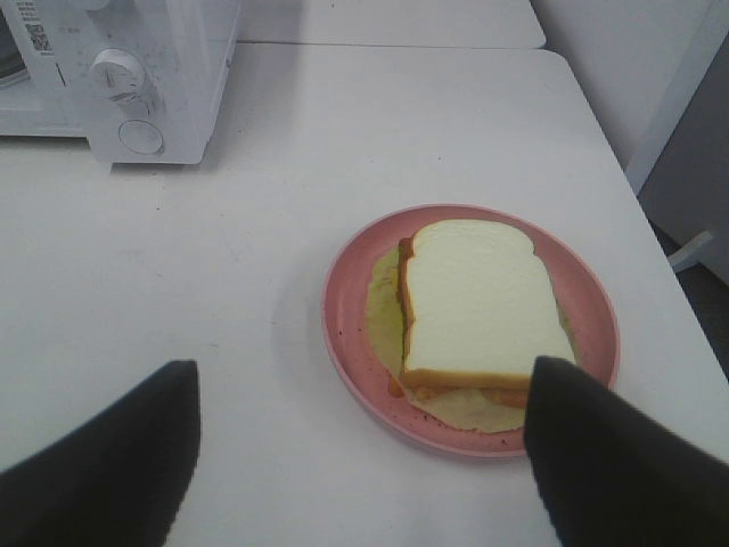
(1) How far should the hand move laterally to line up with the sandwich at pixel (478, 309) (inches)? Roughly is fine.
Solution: 3 inches right.
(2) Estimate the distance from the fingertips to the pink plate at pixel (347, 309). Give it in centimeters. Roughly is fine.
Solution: 30 centimeters.
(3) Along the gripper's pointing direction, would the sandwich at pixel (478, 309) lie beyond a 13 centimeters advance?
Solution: Yes.
